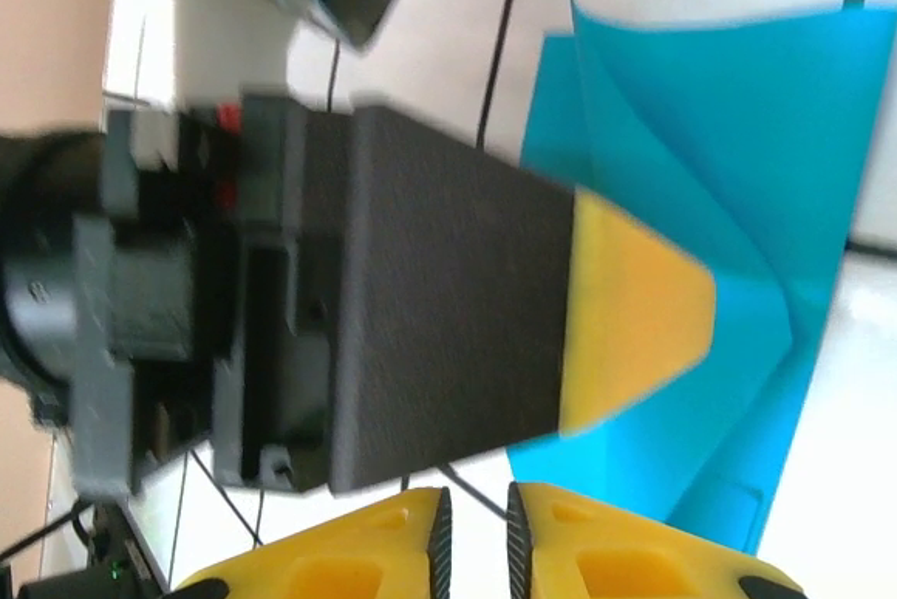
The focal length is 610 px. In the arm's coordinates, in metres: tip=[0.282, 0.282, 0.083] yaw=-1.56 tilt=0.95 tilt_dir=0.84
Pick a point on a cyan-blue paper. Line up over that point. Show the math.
Cyan-blue paper: pixel (726, 133)
Spot straight below the gripper: (697, 460)
Offset right in the image ≈ 0.014 m
Offset up in the image ≈ 0.074 m
Image right, in the arm's axes = (cos(yaw), sin(yaw)) = (cos(-1.56), sin(-1.56)) = (0.011, -1.000)
Image up, in the arm's axes = (-sin(yaw), cos(yaw)) = (1.000, 0.011)
Move = offset right · image right + offset up · image up = 0.014 · (0.011, -1.000) + 0.074 · (1.000, 0.011) = (0.074, -0.013) m
Target = tip + move = (0.282, 0.282) + (0.074, -0.013) = (0.356, 0.269) m
Distance to move = √(0.074² + (-0.013)²) = 0.075 m
Already lined up (within 0.02 m)? 0.075 ≥ 0.02, so no
